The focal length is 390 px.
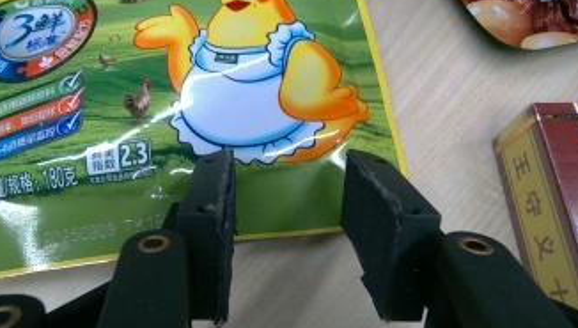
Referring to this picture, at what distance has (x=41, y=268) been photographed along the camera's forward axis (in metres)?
0.10

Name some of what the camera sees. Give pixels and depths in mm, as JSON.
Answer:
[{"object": "pouch", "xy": [174, 96], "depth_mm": 108}]

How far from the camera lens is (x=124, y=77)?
0.344 feet

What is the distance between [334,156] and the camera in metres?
0.10

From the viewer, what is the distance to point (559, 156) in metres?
0.10

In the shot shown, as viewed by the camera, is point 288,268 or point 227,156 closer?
point 227,156

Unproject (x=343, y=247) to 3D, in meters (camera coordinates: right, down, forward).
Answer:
(0.016, 0.025, 0.118)

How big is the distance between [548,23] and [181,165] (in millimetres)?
139

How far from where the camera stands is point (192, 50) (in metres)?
0.12

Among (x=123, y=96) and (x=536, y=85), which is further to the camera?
(x=536, y=85)

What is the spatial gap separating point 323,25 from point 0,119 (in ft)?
0.33

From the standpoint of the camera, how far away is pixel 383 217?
76 millimetres

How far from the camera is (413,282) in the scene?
74mm

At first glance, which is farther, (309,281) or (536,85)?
(536,85)

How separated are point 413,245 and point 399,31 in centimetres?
10.5

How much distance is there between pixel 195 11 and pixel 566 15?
0.13 metres

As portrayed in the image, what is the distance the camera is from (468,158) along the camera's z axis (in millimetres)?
131

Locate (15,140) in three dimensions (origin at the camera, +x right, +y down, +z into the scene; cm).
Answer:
(-8.0, -0.7, 10.5)
